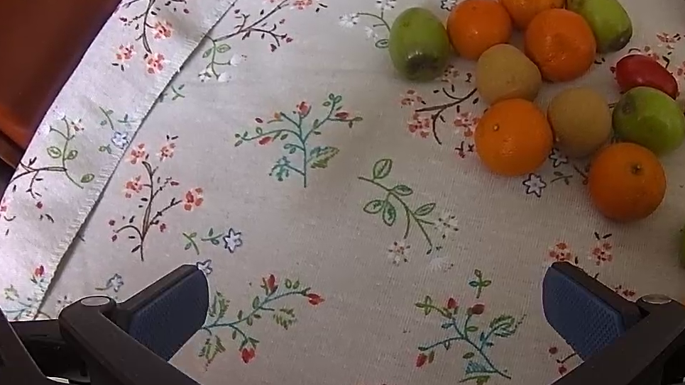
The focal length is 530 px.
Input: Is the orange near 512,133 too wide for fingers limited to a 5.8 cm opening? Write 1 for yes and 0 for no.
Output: 0
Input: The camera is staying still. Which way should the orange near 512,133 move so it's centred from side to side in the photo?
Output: left
